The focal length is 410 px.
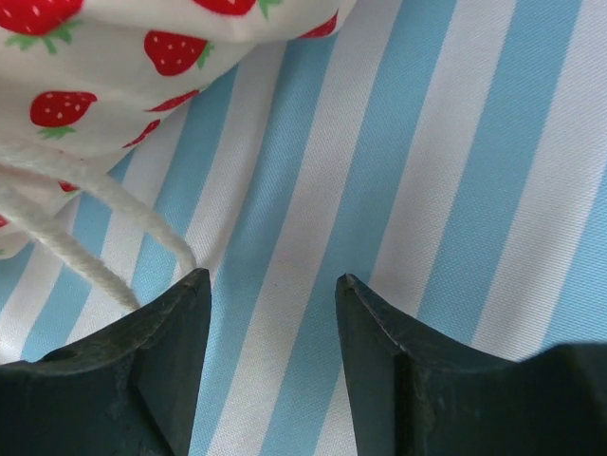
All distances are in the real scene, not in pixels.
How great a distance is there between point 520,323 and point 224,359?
4.24 inches

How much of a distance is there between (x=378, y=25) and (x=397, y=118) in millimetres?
38

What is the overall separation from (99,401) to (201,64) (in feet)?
0.337

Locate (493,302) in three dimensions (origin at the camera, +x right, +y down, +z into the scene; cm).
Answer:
(6.3, 2.5, 14.0)

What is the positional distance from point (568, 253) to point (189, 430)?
129 mm

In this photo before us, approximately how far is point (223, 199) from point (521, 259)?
0.111 m

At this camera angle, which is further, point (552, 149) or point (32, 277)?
point (32, 277)

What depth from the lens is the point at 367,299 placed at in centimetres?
11.4

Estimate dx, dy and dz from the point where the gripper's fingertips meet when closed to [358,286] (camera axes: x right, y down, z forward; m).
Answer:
(0.028, -0.002, -0.022)

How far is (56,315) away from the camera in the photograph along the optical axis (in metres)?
0.179

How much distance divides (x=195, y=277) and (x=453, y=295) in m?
0.088

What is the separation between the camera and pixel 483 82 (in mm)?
147

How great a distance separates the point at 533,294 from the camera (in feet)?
0.450

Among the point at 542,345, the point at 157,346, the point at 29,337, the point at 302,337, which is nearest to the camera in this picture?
the point at 157,346

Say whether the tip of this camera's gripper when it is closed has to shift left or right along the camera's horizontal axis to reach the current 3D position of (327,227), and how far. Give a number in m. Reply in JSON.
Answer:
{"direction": "right", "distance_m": 0.020}

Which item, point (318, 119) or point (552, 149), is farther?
point (318, 119)

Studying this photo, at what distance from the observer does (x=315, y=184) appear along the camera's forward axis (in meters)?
0.160

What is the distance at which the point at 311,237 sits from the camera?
15.8cm

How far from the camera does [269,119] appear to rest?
0.167 m

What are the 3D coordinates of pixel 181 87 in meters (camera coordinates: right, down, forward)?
(-0.040, -0.046, 0.132)

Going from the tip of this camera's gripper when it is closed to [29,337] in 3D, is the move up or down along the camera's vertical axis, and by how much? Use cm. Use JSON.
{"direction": "down", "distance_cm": 3.0}

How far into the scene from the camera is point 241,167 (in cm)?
16.8

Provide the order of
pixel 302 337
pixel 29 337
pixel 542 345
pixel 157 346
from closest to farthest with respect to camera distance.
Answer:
pixel 157 346 < pixel 542 345 < pixel 302 337 < pixel 29 337

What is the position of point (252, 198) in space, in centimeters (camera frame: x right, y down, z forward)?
(-2.1, -1.2, 16.6)

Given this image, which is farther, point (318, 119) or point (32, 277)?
point (32, 277)

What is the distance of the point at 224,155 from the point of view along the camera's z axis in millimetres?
171

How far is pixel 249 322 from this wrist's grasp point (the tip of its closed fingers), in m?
0.024
